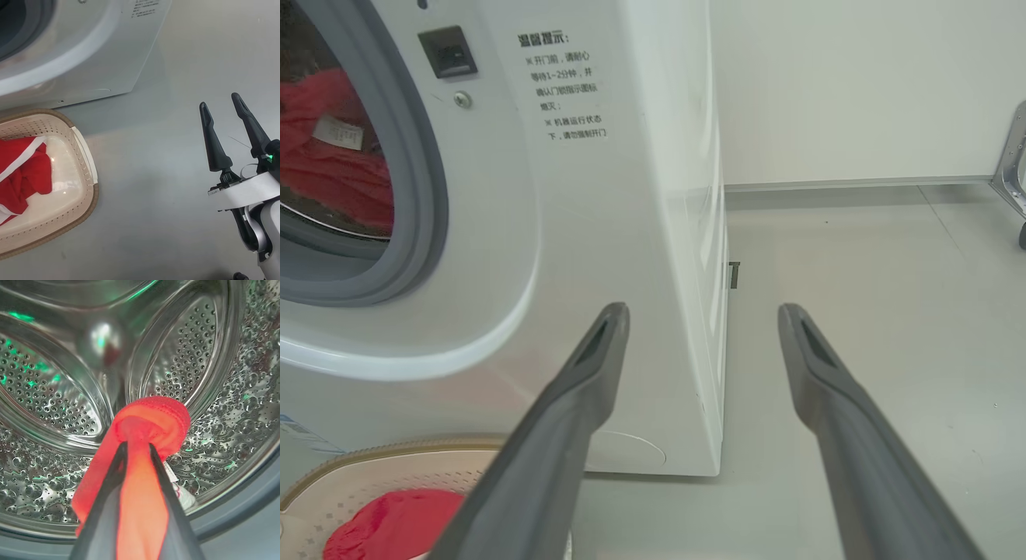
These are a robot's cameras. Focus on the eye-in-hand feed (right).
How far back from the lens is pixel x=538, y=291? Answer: The camera is 0.257 metres from pixel x=538, y=291.
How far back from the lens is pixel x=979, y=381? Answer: The camera is 0.477 metres from pixel x=979, y=381.
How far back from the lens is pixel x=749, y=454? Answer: The camera is 0.469 metres from pixel x=749, y=454.
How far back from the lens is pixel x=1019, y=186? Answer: The camera is 0.684 metres from pixel x=1019, y=186.
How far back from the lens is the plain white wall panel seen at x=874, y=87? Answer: The camera is 0.660 metres from the plain white wall panel seen at x=874, y=87.
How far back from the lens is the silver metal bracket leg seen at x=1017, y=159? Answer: The camera is 0.679 metres from the silver metal bracket leg seen at x=1017, y=159.
